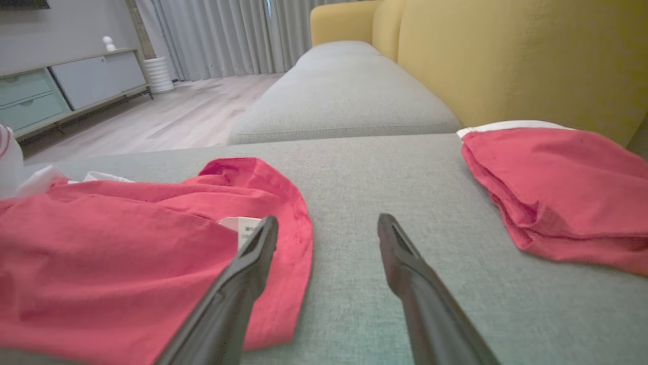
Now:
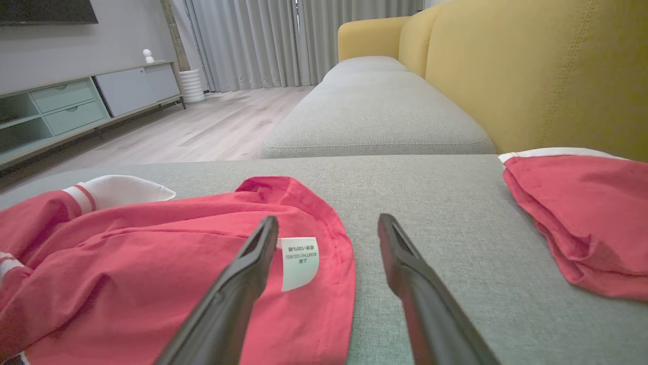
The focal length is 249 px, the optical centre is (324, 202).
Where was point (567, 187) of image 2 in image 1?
[519, 158]
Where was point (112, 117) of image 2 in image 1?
[73, 111]
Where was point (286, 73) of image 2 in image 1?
[259, 60]
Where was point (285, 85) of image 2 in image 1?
[259, 72]
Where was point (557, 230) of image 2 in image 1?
[508, 199]
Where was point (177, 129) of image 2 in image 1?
[144, 120]
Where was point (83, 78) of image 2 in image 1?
[37, 69]
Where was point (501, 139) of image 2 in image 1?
[467, 119]
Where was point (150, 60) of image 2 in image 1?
[111, 48]
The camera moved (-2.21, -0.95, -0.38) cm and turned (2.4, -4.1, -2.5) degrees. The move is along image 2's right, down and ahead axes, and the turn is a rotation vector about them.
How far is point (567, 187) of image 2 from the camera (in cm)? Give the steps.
In image 1: (519, 158)
Lens distortion: too large to triangulate
Estimated depth ≈ 21.4 cm
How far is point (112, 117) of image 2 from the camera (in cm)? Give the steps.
In image 1: (73, 111)
Lens distortion: too large to triangulate
Estimated depth ≈ 195.4 cm
